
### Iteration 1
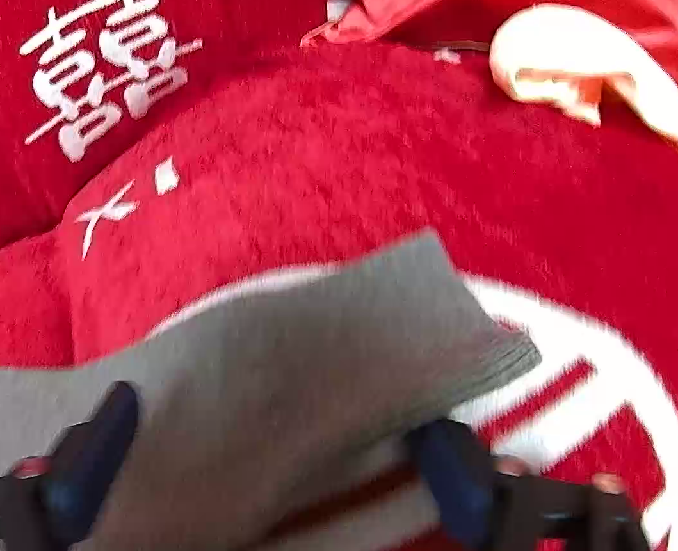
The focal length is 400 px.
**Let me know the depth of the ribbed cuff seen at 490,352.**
11.8 centimetres

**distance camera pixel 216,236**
19.4 centimetres


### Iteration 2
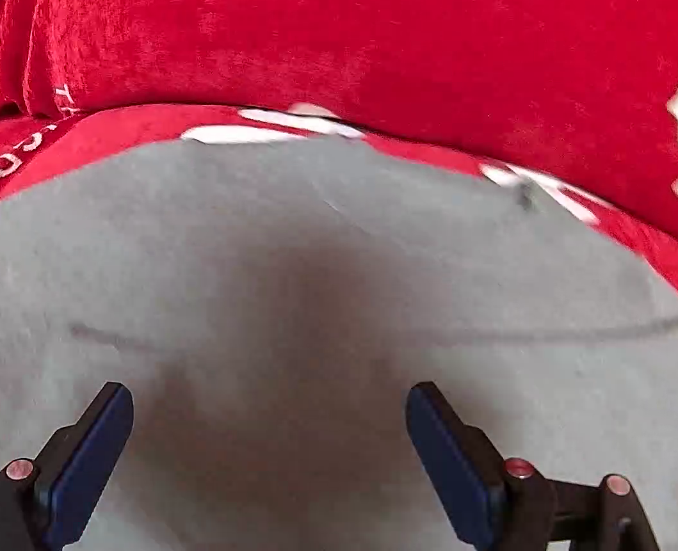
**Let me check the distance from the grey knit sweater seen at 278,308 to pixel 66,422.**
10.8 centimetres

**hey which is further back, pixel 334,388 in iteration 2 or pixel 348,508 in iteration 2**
pixel 334,388 in iteration 2


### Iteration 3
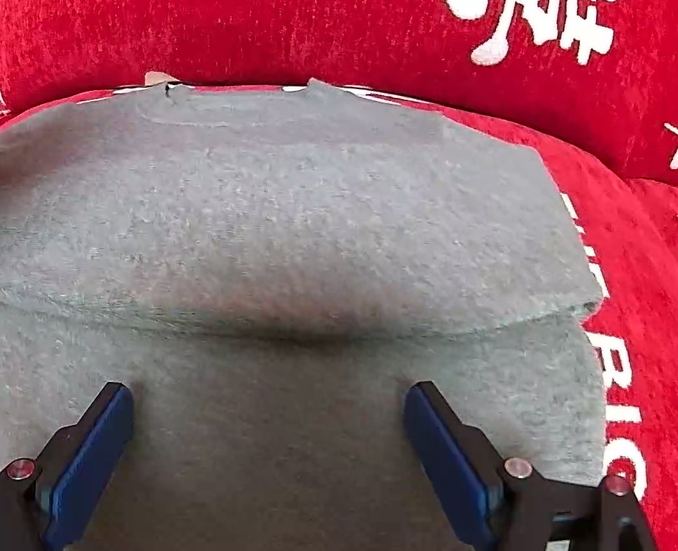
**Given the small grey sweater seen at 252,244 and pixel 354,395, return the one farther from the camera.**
the small grey sweater seen at 252,244

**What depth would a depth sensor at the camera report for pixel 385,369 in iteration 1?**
12.4 centimetres


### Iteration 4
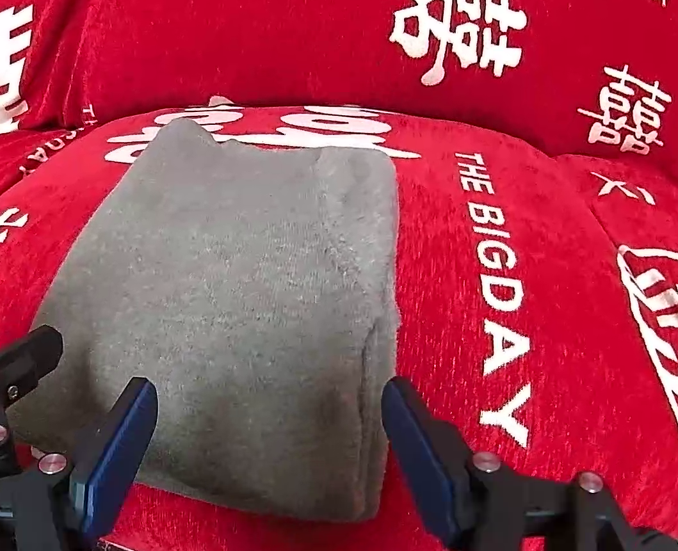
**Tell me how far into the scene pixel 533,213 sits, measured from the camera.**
34.3 centimetres

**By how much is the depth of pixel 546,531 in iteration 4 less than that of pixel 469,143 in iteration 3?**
18.5 centimetres

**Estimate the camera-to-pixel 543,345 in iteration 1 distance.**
11.8 centimetres

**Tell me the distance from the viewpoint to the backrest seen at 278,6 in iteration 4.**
42.8 centimetres

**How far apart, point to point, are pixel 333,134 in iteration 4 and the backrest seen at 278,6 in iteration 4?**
20.1 centimetres

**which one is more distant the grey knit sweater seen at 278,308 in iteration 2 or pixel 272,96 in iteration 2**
pixel 272,96 in iteration 2

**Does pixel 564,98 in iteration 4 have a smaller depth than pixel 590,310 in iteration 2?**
no

